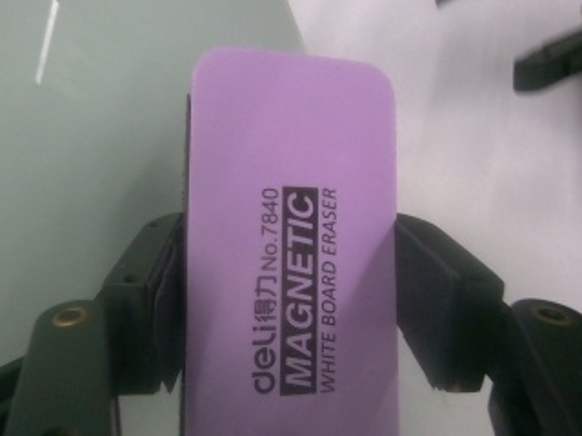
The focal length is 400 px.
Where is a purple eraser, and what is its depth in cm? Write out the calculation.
Position in the image: (291, 333)
Endpoints: (188, 242), (391, 242)
Size in the image = 391 - 188 = 203 px
Physical size ~ 4.3 cm
Depth = focal length * physical size / size in the image = 400 * 4.3 / 203 = 8.5 cm
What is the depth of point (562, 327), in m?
0.061
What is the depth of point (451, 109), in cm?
28.3
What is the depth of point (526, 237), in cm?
22.8
